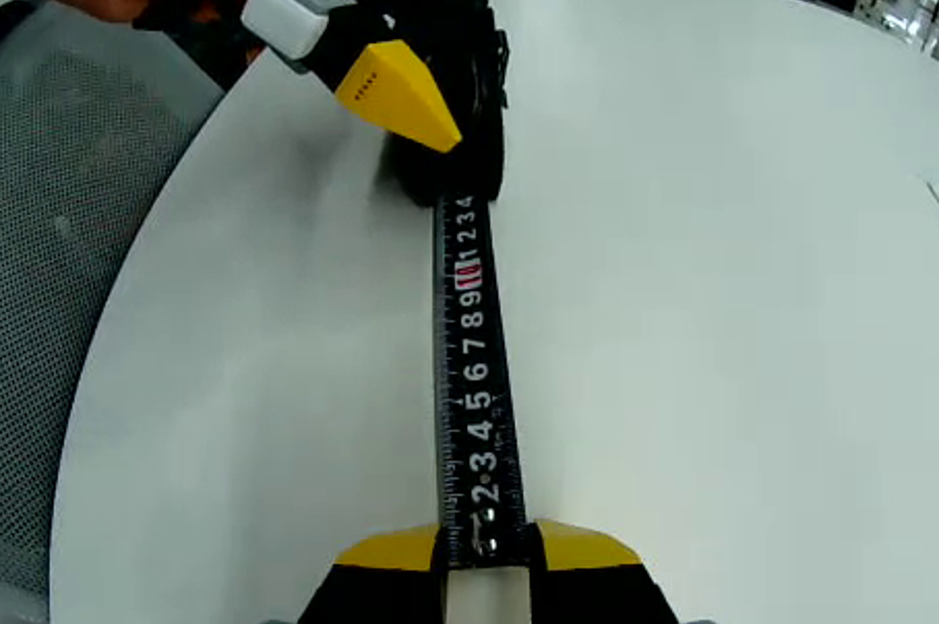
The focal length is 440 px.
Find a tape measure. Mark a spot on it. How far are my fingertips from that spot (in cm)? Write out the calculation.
Where the fingertips would meet: at (488, 520), depth ~ 12.5 cm
Tape measure: at (485, 523), depth ~ 11.3 cm
Forward = object depth - fingertip depth = 11.3 - 12.5 = -1.2 cm
Right of the fingertips ~ -0.1 cm
Down from the fingertips ~ -0.5 cm
Distance = sqrt(forward**2 + right**2 + down**2) = sqrt((-1.2)**2 + (-0.1)**2 + (-0.5)**2) = 1.3 cm
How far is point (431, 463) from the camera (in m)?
0.142
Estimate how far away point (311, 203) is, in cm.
21.4
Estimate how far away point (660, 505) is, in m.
0.127
